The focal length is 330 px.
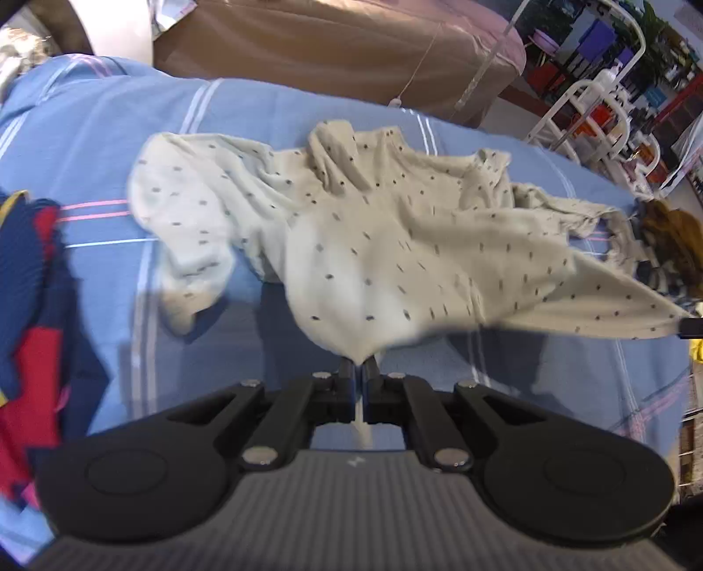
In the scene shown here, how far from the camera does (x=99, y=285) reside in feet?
0.741

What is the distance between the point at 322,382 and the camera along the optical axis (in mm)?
102

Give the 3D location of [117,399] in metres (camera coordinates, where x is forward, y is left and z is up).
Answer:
(0.198, 0.191, -0.094)

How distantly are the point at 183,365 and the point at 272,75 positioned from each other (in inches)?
42.10

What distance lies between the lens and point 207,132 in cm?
31.5

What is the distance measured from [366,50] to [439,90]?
34.3 cm

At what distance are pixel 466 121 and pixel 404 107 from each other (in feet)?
1.447

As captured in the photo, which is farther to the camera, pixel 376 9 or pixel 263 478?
pixel 376 9

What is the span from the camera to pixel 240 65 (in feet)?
2.875

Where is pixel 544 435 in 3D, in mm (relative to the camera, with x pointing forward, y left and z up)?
(60, -43, -35)

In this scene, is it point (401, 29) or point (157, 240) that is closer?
point (157, 240)

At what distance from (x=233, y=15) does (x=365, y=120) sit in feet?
2.555

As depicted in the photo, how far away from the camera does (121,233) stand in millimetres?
250

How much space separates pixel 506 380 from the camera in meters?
0.322

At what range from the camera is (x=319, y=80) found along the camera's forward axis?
3.254 ft

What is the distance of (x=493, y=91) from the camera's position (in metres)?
1.150

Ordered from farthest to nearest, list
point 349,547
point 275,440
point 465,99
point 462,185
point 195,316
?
point 465,99
point 462,185
point 195,316
point 275,440
point 349,547

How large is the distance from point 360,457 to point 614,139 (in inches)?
52.79

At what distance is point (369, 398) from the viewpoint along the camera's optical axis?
0.325 ft

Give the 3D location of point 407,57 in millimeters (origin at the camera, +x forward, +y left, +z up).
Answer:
(926, -184, 783)

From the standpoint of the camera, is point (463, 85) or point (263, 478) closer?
point (263, 478)

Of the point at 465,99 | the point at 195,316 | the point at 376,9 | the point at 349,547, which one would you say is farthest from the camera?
the point at 465,99

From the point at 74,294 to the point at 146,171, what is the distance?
134 millimetres
